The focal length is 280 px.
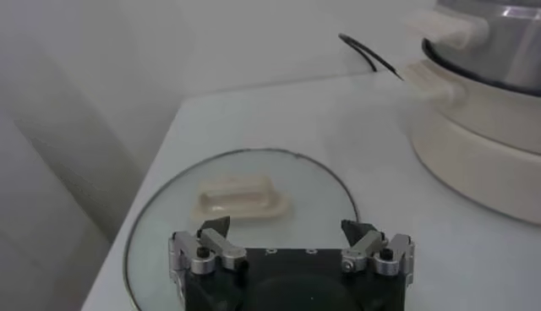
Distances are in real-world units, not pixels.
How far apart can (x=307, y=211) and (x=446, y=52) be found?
0.780 feet

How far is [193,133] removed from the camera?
533 millimetres

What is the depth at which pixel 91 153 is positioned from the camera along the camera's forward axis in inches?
29.11

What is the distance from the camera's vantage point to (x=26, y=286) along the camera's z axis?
0.504 metres

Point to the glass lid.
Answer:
[254, 173]

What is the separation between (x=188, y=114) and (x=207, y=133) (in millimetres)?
103

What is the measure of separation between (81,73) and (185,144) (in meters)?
0.328

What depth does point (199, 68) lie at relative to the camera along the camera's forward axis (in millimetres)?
622

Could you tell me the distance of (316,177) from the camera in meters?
0.390

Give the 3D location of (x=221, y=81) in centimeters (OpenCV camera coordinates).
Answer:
(-11.8, -17.4, 64.4)

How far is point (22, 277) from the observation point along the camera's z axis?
49.8cm

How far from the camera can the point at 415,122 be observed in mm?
411

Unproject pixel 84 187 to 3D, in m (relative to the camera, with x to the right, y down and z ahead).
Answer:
(-0.555, 0.090, 0.814)

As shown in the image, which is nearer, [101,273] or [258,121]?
[101,273]

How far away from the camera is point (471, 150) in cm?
30.1

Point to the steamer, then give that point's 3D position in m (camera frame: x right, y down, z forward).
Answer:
[482,127], at (0.215, -0.030, 0.282)

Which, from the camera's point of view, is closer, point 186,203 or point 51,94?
point 186,203

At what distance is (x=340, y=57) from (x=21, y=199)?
0.703 metres
